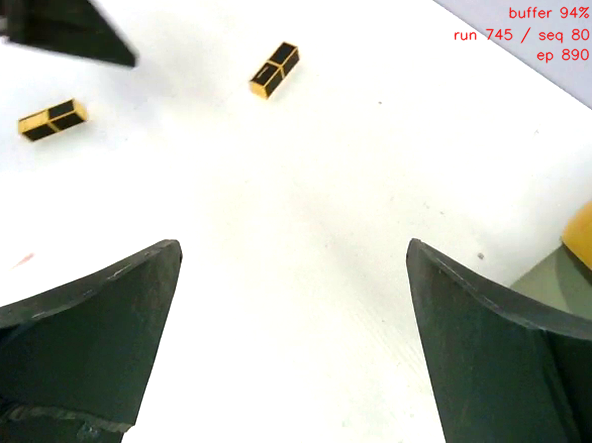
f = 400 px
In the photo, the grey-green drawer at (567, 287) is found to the right of the gripper.
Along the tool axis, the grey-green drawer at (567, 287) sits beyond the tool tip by 5.9 cm.
